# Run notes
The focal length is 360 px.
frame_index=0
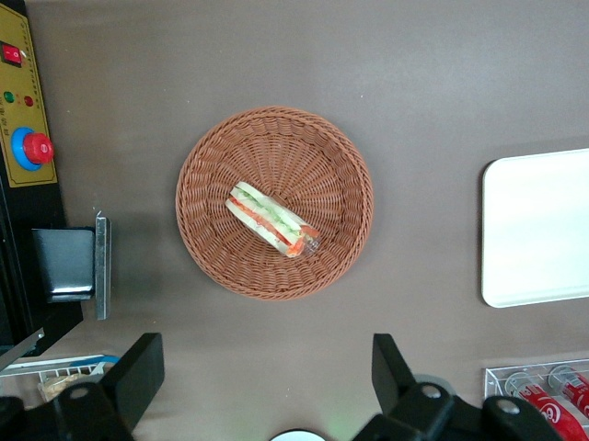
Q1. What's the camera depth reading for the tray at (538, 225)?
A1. 60.6 centimetres.

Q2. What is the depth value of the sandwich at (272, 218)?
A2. 48.9 centimetres.

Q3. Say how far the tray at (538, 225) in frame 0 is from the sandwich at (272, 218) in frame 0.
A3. 46.3 centimetres.

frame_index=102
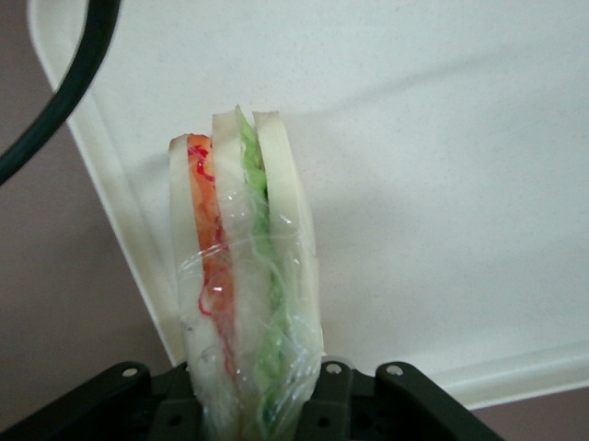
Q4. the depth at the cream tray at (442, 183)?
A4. 17.3 centimetres.

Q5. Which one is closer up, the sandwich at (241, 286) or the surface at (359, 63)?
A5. The sandwich at (241, 286).

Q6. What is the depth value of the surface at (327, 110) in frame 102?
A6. 16.7 centimetres.

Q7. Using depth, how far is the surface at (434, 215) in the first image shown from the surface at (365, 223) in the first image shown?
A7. 13.9 centimetres.

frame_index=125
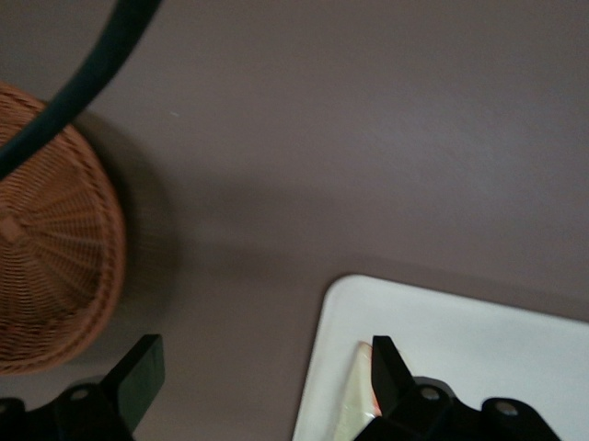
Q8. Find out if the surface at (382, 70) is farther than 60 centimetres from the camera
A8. No.

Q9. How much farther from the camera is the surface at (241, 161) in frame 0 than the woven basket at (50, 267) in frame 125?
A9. 17.0 centimetres.

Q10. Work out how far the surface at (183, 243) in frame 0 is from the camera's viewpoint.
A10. 59.3 centimetres.

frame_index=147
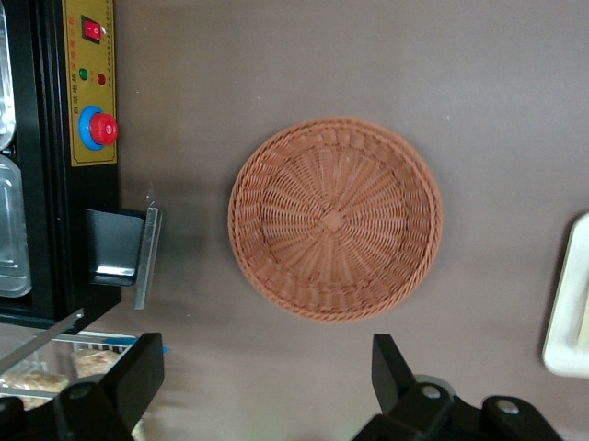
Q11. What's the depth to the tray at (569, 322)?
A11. 54.1 centimetres.

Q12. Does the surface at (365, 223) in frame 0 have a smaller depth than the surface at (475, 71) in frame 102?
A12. No.

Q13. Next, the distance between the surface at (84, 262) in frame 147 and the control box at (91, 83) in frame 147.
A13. 23.6 centimetres.

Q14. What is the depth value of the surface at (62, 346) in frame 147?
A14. 65.2 centimetres.

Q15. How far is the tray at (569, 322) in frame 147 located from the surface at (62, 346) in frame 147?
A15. 85.8 centimetres.

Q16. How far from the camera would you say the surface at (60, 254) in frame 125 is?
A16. 37.8 centimetres.

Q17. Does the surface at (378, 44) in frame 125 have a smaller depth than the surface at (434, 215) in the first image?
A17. Yes.

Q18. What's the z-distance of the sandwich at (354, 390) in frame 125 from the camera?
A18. 38.7 centimetres.

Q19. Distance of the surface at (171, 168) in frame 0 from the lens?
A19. 56.5 centimetres.

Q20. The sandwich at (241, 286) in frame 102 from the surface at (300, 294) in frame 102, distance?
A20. 1.7 centimetres.

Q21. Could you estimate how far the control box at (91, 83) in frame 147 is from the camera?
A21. 45.7 centimetres.

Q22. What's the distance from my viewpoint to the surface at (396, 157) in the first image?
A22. 57.3 centimetres.

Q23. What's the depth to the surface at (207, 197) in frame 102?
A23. 10.7 centimetres.

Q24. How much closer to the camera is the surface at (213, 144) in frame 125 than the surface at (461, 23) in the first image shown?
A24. 17.5 centimetres.

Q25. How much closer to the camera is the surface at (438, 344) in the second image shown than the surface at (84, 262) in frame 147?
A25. 28.8 centimetres.

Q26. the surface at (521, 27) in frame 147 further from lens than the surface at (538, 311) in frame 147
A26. No.

